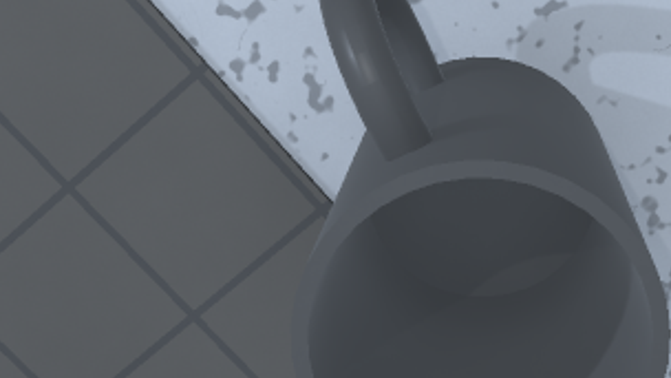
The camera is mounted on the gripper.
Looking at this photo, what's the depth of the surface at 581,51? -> Roughly 284 mm.
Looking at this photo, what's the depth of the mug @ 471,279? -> Roughly 299 mm.
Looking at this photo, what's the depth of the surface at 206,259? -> Roughly 308 mm.
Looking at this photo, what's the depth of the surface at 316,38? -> Roughly 291 mm.
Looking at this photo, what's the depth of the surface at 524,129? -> Roughly 213 mm.
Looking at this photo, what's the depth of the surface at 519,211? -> Roughly 293 mm.
